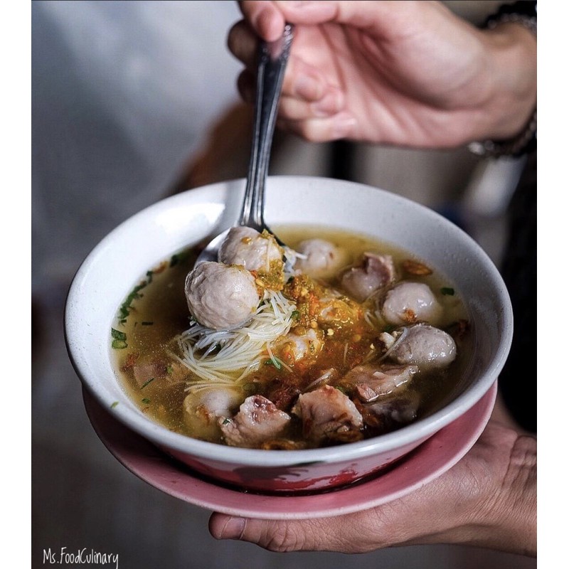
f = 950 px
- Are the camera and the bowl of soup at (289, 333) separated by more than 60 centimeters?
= No.
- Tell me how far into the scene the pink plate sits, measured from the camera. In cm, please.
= 35.0
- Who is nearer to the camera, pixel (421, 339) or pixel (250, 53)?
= pixel (421, 339)
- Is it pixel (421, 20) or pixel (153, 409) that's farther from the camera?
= pixel (421, 20)
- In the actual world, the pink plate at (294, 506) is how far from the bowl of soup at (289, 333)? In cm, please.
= 7.9
